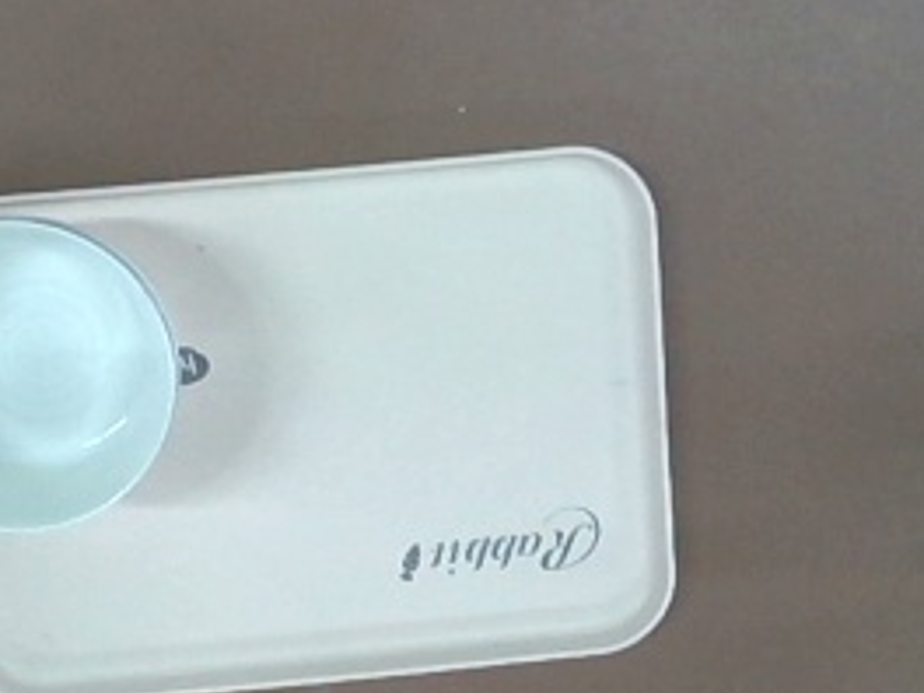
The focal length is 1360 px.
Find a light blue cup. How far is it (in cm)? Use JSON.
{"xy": [15, 344], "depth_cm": 54.7}
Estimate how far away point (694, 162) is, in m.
0.564
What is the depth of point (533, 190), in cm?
56.1
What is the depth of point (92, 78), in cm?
54.9
